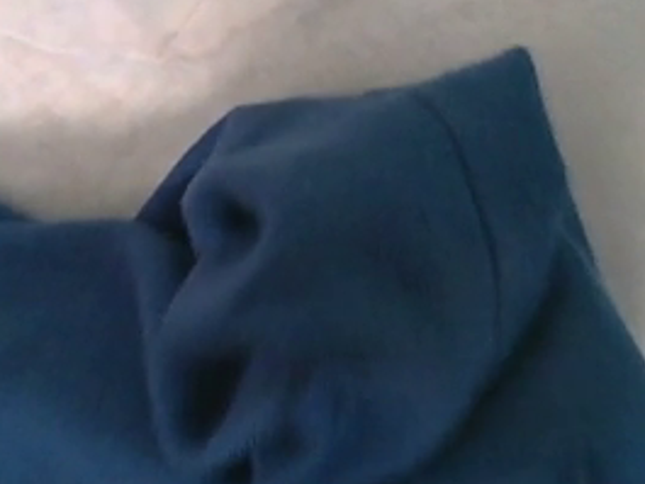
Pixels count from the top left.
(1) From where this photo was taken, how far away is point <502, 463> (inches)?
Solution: 5 inches
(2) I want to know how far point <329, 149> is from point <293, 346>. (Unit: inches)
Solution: 1 inch
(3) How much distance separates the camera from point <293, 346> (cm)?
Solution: 13 centimeters
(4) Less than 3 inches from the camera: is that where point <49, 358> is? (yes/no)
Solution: no
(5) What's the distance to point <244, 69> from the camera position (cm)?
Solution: 17 centimeters
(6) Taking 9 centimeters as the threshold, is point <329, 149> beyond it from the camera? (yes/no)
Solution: yes
